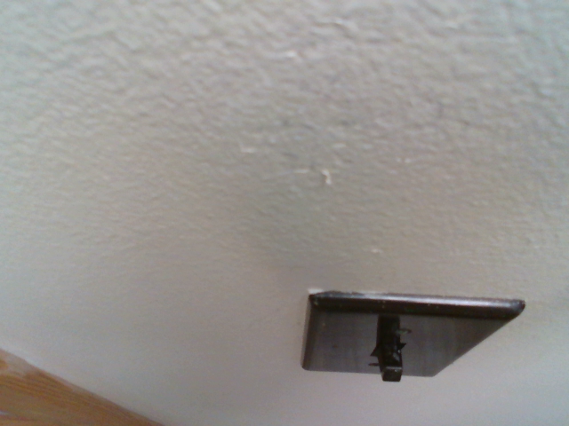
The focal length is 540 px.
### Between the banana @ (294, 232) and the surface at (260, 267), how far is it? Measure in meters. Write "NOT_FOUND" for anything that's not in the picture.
NOT_FOUND

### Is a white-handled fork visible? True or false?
False

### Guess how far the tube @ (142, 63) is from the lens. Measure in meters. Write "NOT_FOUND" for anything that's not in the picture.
NOT_FOUND

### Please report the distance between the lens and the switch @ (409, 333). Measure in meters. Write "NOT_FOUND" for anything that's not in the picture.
Approx. 0.192 m

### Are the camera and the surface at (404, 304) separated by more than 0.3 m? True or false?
False

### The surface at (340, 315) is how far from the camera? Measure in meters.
Approx. 0.178 m

